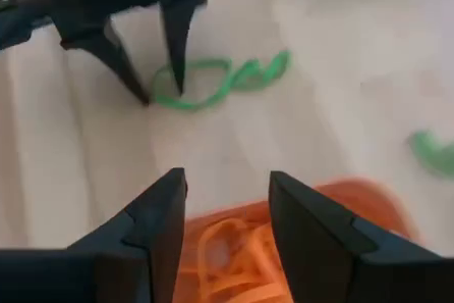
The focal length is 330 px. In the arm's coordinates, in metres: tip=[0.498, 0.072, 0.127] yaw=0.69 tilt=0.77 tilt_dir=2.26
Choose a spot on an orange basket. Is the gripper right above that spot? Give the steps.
Orange basket: at (230, 275)
Going straight down, the gripper lands at: (218, 217)
Gap right in the picture ≈ 0.008 m
Gap up in the picture ≈ -0.031 m
Picture right, in the arm's axes = (cos(yaw), sin(yaw)) = (cos(0.69), sin(0.69)) = (0.771, 0.637)
Picture up, in the arm's axes = (-sin(yaw), cos(yaw)) = (-0.637, 0.771)
Move = gap right × picture right + gap up × picture up = 0.008 × (0.771, 0.637) + (-0.031) × (-0.637, 0.771) = (0.026, -0.019) m
Goal = tip + move = (0.498, 0.072) + (0.026, -0.019) = (0.524, 0.053) m
Distance to move = √(0.026² + (-0.019)²) = 0.032 m
Lined up (within 0.02 m)? 0.032 ≥ 0.02, so no
